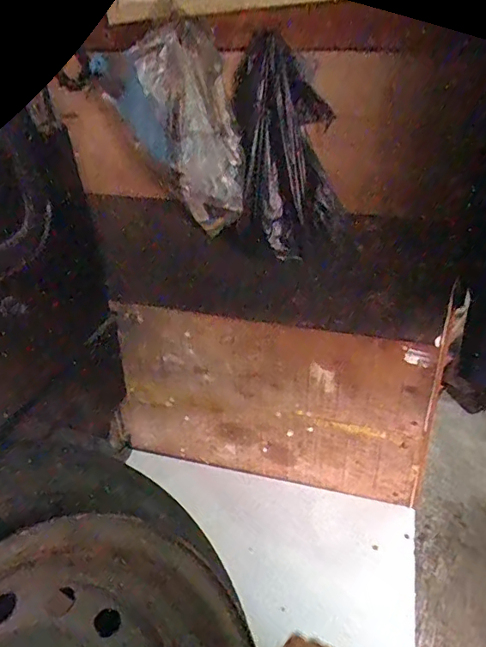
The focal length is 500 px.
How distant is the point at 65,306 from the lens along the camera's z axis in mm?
874

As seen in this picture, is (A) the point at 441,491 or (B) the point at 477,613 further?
(A) the point at 441,491

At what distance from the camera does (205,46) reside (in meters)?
0.565

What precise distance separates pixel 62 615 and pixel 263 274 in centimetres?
46.3

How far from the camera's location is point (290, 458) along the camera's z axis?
897 mm

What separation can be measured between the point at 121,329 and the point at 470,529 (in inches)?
51.40

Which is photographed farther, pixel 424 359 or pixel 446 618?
pixel 446 618

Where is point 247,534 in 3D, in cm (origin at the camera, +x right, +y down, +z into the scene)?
(0.8, 35.8, 84.2)

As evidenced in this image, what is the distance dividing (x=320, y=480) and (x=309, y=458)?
5.3cm

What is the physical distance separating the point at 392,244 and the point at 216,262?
24.8 cm

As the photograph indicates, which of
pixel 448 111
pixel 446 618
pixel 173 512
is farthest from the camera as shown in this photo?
pixel 446 618

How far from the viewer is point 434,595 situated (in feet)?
4.492

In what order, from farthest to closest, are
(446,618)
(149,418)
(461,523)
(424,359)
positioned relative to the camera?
(461,523), (446,618), (149,418), (424,359)

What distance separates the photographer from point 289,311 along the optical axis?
2.354ft

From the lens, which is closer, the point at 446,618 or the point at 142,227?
the point at 142,227

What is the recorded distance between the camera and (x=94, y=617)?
51.7 cm

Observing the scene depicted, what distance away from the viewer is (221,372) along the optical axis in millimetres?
842

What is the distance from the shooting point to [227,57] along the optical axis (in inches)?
22.43

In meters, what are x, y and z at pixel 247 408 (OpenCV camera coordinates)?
(0.008, 0.148, 0.869)

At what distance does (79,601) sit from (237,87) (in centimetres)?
59.3

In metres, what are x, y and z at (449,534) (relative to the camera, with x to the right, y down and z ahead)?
(0.635, 0.648, 1.524)

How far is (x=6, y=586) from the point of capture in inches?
18.82

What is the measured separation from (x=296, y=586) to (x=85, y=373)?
520 mm
